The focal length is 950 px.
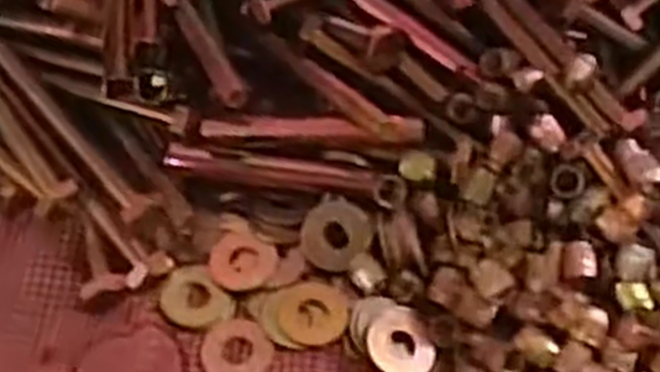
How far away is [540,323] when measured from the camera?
0.322 meters

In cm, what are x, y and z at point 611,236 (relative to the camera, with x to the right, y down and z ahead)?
(9.7, 1.7, 33.0)

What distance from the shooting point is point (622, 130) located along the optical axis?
34.7 cm

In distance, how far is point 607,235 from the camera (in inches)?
13.03

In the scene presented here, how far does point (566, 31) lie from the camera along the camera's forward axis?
38.2 cm

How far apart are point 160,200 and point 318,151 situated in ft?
0.211

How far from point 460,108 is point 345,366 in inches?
4.35

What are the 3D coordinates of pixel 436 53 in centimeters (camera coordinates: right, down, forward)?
(4.3, -5.3, 38.1)

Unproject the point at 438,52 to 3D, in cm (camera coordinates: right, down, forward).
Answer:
(4.4, -5.4, 38.1)

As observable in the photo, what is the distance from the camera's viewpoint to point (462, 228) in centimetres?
34.2

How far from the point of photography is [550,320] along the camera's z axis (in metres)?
0.320

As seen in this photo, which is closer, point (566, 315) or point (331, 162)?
point (566, 315)

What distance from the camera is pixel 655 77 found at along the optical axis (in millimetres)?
395

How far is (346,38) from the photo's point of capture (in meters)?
0.379

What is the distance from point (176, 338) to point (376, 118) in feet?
0.346

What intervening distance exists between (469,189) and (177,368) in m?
0.121

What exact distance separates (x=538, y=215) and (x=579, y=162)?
25 millimetres

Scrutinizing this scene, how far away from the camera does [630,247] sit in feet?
1.069

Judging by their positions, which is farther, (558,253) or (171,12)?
(171,12)

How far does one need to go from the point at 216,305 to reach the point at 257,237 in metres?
0.031

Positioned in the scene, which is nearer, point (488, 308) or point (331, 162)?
point (488, 308)
